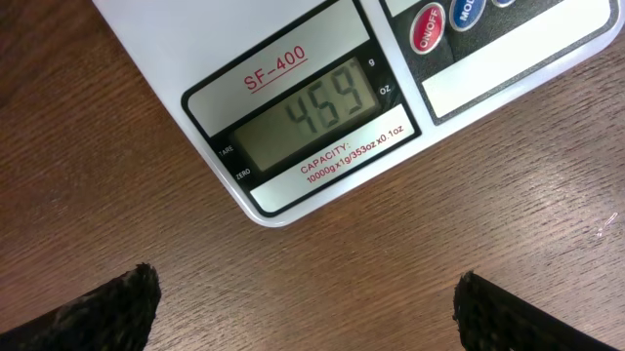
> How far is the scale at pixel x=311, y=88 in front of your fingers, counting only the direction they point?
4.1 cm
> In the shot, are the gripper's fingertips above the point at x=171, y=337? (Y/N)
Y
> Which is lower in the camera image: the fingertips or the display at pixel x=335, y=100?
the fingertips
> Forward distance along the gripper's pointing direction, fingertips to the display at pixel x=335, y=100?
4.1 cm
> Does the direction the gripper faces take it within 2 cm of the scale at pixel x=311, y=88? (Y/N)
N
